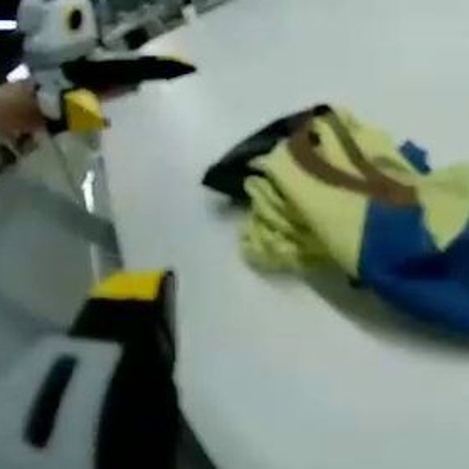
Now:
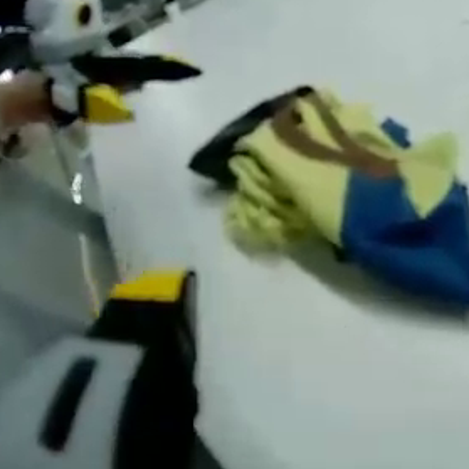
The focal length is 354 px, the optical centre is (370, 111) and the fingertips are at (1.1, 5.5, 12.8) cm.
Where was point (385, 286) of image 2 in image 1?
[402, 317]
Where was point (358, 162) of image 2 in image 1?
[377, 189]
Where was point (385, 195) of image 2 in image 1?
[404, 225]
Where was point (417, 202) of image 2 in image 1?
[436, 233]
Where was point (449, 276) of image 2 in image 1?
[466, 310]
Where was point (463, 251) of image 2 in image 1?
out of view
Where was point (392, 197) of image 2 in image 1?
[410, 227]
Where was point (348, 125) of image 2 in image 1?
[367, 148]
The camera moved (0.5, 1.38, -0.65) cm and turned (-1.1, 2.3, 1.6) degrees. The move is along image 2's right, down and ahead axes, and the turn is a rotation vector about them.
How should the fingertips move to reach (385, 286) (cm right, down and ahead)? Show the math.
Same point in image 1: (402, 317)
Lens distortion: too large to triangulate
Depth by eye ~ 21.1 cm
Right of the camera ~ 1.0 cm
Down from the camera ~ 11.4 cm
Offset = (right, down, depth) - fingertips = (1.0, 11.4, 21.1) - (1.1, 5.5, 12.8) = (-0.1, 5.9, 8.3) cm
Would closing now pinch that exact spot? no
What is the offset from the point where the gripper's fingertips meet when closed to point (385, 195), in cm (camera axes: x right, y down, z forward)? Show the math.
Same point in image 1: (404, 225)
Lens distortion: too large to triangulate
Depth by eye ~ 22.5 cm
Right of the camera ~ 1.0 cm
Down from the camera ~ 5.5 cm
Offset = (right, down, depth) - fingertips = (1.0, 5.5, 22.5) - (1.1, 5.5, 12.8) = (-0.1, 0.0, 9.7) cm
Would closing now pinch that exact spot? no
